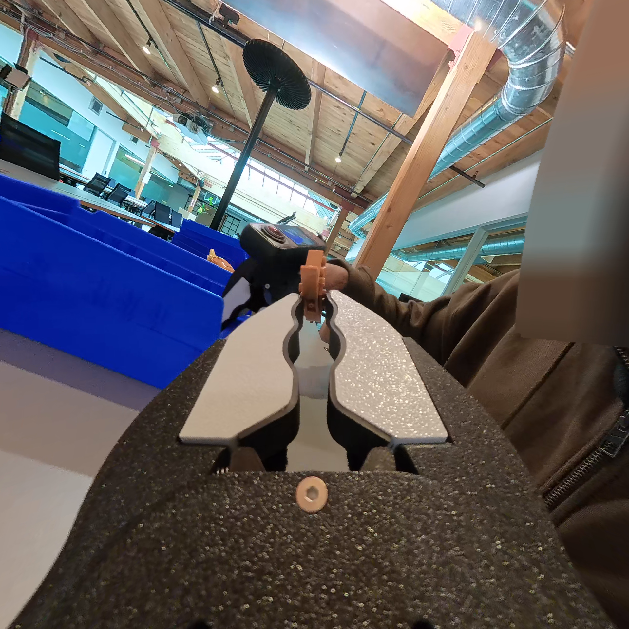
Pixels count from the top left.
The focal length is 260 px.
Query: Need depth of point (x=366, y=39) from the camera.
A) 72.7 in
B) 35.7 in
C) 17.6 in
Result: A
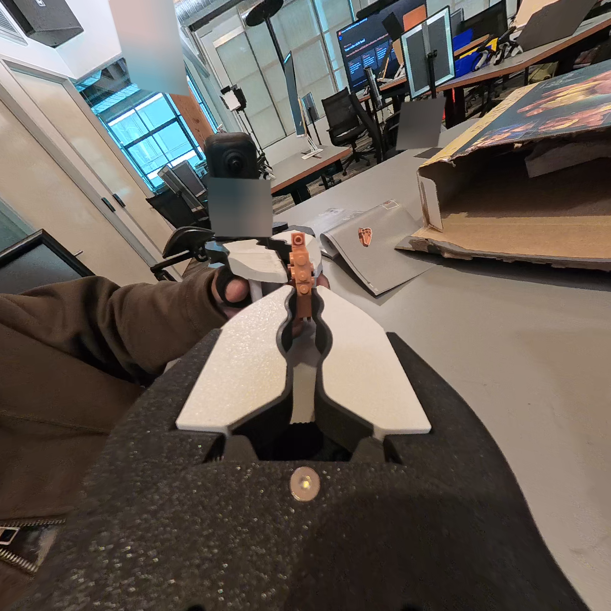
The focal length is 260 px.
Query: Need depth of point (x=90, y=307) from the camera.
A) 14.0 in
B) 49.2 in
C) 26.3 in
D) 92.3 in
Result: A
